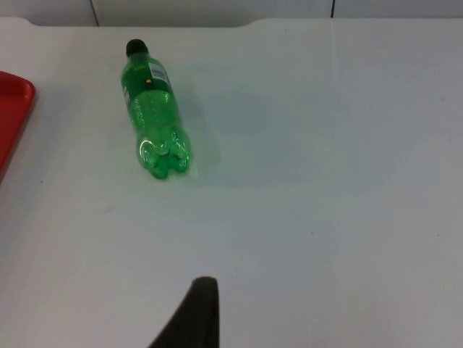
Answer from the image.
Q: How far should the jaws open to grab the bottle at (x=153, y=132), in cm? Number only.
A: 5.7
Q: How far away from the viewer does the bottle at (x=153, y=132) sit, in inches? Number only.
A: 19.2
